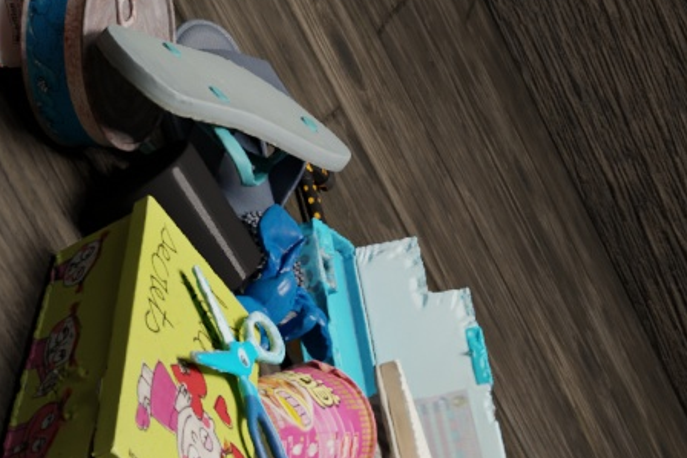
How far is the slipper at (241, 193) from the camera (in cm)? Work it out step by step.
Edge pixels: (211, 21), (290, 342)
Actual size parallel to the image plane ~ 24.7 cm
Apparent size = sqrt((290 - 211)**2 + (342 - 21)**2) = 331 px
Focal length ~ 1410 px
Depth = focal length * actual size / apparent size = 1410 * 24.7 / 331 = 105.2 cm
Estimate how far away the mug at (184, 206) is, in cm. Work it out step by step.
Edge pixels: (90, 190), (260, 267)
Actual size parallel to the image plane ~ 12.1 cm
Apparent size = sqrt((260 - 90)**2 + (267 - 190)**2) = 187 px
Depth = focal length * actual size / apparent size = 1410 * 12.1 / 187 = 91.2 cm
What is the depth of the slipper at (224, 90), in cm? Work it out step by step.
Edge pixels: (101, 54), (346, 144)
Actual size parallel to the image plane ~ 17.1 cm
Apparent size = sqrt((346 - 101)**2 + (144 - 54)**2) = 261 px
Depth = focal length * actual size / apparent size = 1410 * 17.1 / 261 = 92.4 cm
